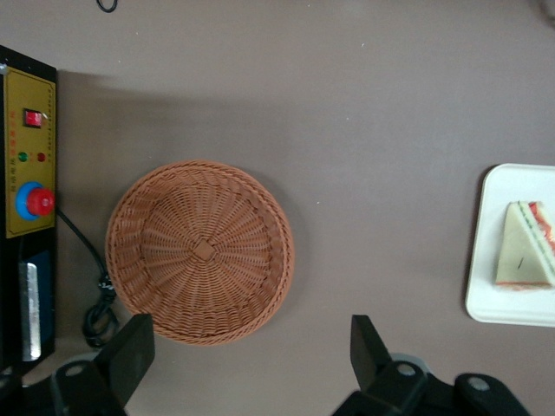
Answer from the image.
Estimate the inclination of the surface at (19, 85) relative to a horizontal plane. approx. 88°
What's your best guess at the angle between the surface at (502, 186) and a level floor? approx. 1°
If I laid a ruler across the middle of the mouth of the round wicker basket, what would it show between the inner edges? approx. 10.8 inches
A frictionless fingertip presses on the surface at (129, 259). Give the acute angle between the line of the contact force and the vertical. approx. 57°
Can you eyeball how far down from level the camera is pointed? approx. 83°
